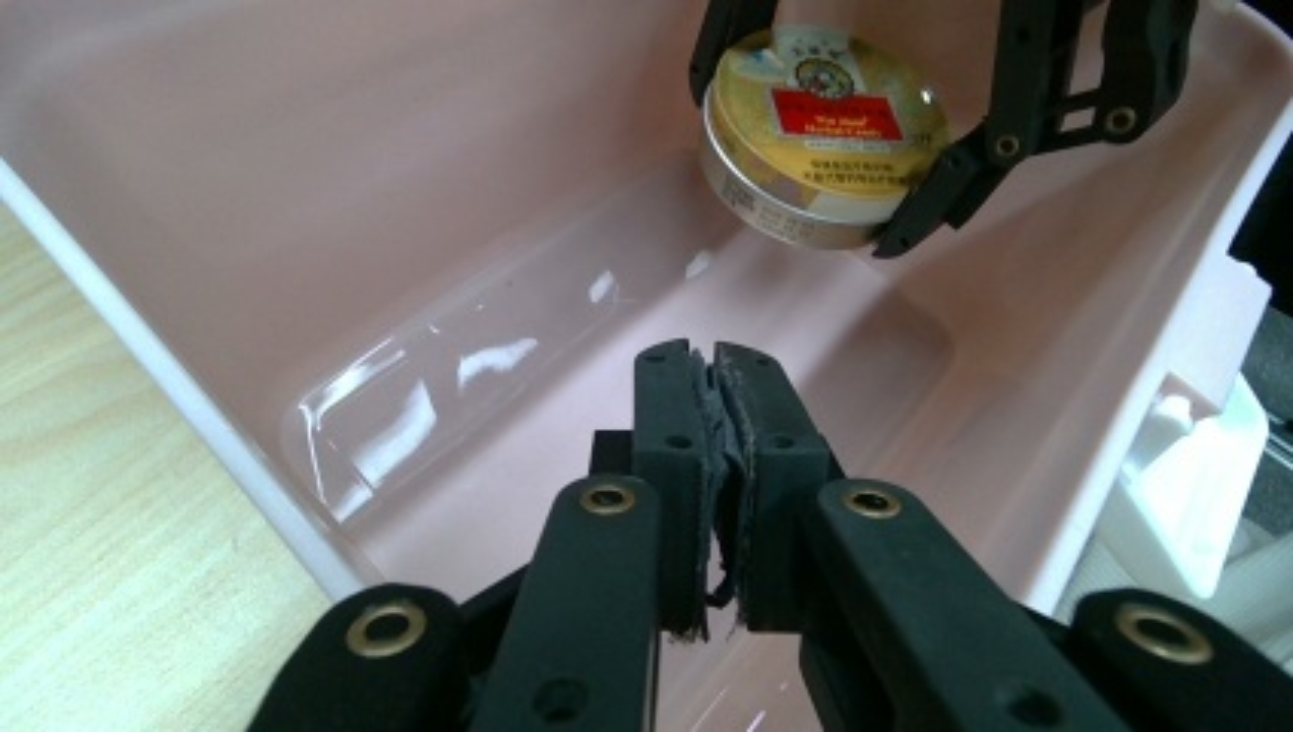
> Tell me if the tin is wider than 10 cm.
(A) No
(B) Yes
A
